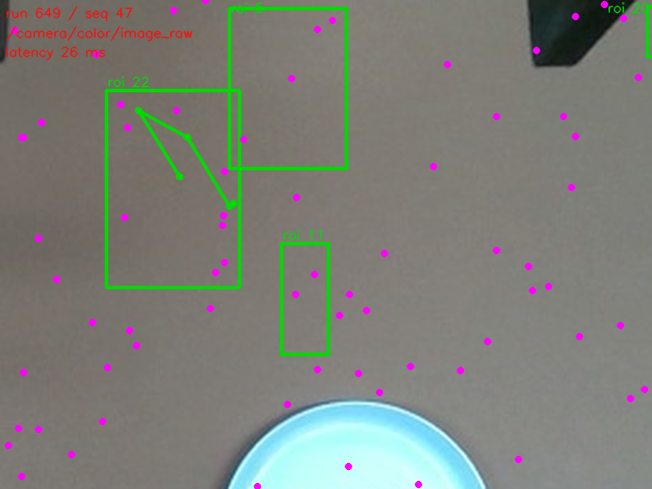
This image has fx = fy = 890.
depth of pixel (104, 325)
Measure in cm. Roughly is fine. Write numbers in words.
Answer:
Sixty-one centimetres.
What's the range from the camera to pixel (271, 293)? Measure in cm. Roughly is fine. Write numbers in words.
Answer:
Sixty-three centimetres.
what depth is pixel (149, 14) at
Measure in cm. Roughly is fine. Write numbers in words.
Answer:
Sixty-seven centimetres.
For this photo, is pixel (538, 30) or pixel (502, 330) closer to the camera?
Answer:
Pixel (538, 30).
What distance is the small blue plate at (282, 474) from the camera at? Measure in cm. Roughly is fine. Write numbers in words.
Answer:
Fifty-nine centimetres.
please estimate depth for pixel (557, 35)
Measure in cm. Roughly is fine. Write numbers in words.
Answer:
Fifteen centimetres.
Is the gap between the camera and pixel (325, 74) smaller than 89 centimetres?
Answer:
Yes.
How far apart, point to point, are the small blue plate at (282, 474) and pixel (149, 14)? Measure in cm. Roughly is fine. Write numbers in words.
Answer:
Thirty-five centimetres.
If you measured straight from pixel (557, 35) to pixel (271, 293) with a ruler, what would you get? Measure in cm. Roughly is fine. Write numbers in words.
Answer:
Forty-nine centimetres.
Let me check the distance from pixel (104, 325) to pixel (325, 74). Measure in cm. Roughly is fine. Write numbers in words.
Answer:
Twenty-five centimetres.
